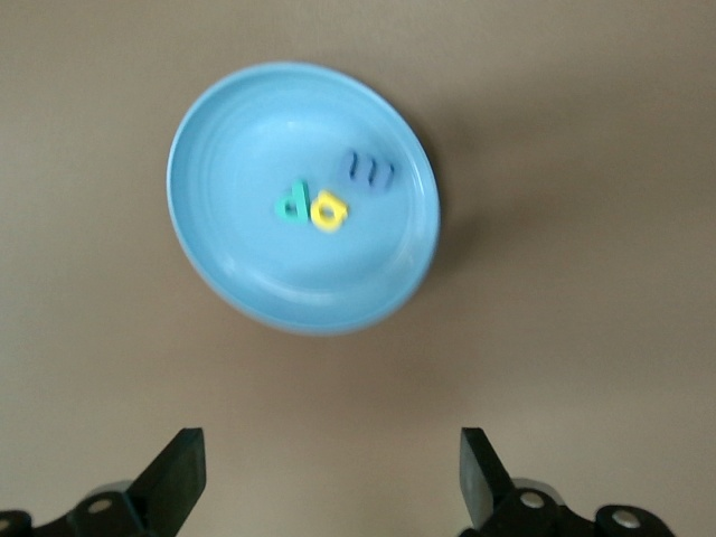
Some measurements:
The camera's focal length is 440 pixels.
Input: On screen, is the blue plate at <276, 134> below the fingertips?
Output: No.
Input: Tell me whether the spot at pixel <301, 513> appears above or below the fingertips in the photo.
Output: The spot at pixel <301, 513> appears below the fingertips in the photo.
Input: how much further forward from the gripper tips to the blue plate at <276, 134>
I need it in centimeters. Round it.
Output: The blue plate at <276, 134> lies ahead of the gripper tips, along the gripper axis, by 15 cm.
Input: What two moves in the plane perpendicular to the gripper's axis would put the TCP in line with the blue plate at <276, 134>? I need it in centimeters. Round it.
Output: The in-plane displacement from the gripper axis to the blue plate at <276, 134> amounts to 5 cm left and 15 cm up.
